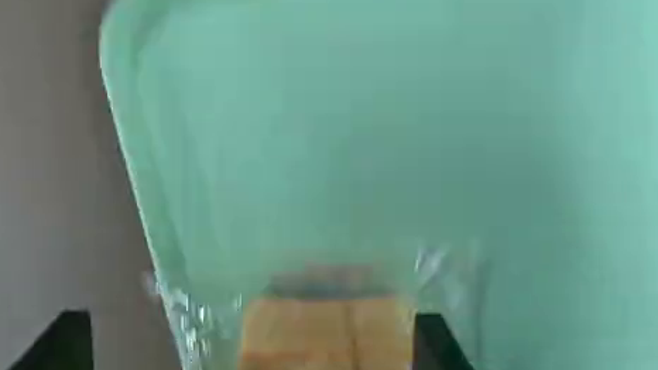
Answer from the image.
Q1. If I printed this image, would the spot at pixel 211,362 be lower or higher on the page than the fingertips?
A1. lower

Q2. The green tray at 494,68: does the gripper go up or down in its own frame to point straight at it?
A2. up

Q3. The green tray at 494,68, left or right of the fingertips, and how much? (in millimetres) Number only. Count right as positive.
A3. 91

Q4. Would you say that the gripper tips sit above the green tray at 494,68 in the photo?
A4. no

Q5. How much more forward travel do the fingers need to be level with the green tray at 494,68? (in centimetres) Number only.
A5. 7.4

